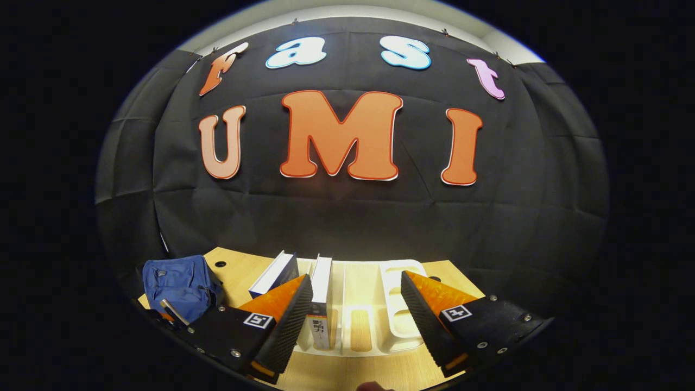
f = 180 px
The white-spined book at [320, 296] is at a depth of 217 mm.
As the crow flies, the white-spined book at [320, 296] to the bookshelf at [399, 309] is 158 mm.
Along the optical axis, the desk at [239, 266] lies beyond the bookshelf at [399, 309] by 309 mm.
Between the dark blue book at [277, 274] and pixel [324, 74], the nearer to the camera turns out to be the dark blue book at [277, 274].
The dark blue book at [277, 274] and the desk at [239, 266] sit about 473 mm from each other.
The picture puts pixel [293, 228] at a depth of 602 mm.
